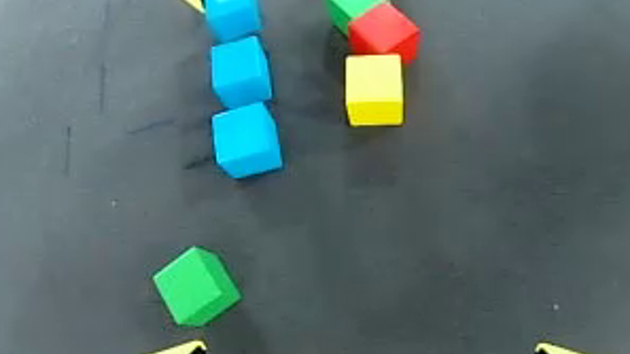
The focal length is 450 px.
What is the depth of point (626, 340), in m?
0.21
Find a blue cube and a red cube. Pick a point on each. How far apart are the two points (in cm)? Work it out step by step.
Blue cube: at (247, 130), depth ~ 23.4 cm
Red cube: at (382, 30), depth ~ 24.7 cm
Offset across the image ~ 9.5 cm
Depth offset = 24.7 - 23.4 = 1.3 cm
Total distance = sqrt(offset across the image**2 + depth offset**2) = sqrt(9.5**2 + 1.3**2) = 9.6 cm
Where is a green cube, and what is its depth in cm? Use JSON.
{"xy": [194, 285], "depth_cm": 21.1}
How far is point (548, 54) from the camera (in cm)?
27.0
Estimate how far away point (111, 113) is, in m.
0.28
